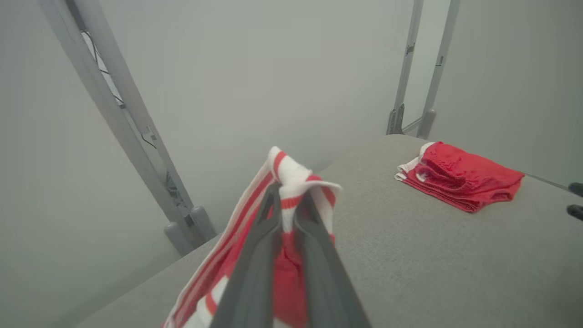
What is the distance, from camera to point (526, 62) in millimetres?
659

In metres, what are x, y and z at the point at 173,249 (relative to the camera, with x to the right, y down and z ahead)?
(-0.328, 0.256, 0.632)

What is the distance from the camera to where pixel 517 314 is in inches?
9.39

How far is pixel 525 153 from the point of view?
760mm

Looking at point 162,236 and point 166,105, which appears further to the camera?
point 162,236

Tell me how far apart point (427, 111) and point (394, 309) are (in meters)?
0.96

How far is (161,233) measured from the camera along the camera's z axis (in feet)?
1.92

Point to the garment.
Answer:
(299, 176)

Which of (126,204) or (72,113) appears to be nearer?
(72,113)

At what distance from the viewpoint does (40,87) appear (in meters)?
0.33

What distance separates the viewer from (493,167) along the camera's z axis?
0.41m

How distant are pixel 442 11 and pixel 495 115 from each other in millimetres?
419

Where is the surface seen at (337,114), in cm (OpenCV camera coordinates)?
(17.2, -15.9, 82.5)

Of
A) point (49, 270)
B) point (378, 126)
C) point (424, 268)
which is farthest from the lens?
point (378, 126)

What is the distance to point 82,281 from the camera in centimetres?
50.3

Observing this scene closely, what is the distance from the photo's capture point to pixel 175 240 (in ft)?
1.98

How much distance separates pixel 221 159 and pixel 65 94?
335mm

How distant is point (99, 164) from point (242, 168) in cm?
33.3
